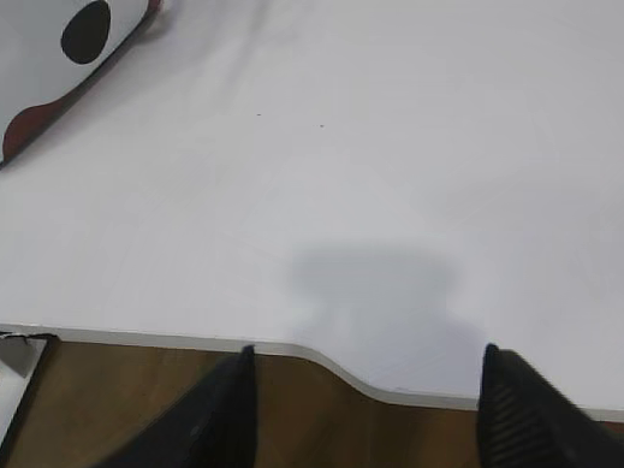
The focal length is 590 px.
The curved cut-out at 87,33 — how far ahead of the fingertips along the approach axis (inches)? 14.3 inches
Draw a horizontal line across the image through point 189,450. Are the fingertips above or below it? above
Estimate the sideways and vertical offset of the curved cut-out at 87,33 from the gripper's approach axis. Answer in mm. 193 millimeters to the left / 49 millimeters up
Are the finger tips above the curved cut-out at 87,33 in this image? no
